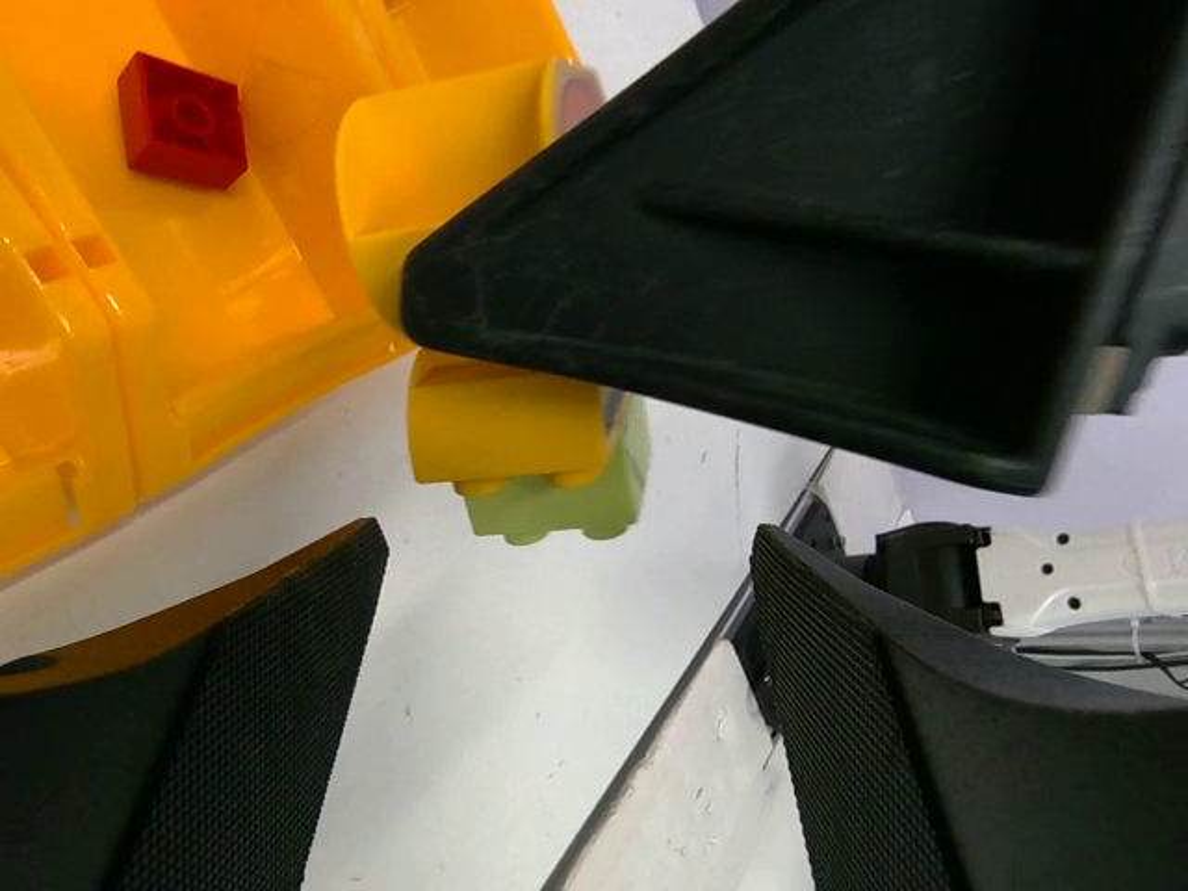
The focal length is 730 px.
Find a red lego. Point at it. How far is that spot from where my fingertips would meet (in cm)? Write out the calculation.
Where the fingertips would meet: pixel (562, 536), depth ≈ 14.9 cm
Red lego: pixel (182, 121), depth ≈ 23.4 cm
Ahead = object depth - fingertip depth = 23.4 - 14.9 = 8.5 cm
Right of the fingertips ≈ -12.7 cm
Down from the fingertips ≈ -12.5 cm
Total distance = sqrt(ahead^2 + right^2 + down^2) = sqrt(8.5^2 + (-12.7)^2 + (-12.5)^2) = 19.7 cm
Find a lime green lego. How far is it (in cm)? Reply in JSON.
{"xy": [529, 509], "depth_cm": 12.7}
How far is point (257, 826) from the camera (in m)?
0.097
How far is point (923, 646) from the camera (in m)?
0.087
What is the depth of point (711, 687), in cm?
44.4
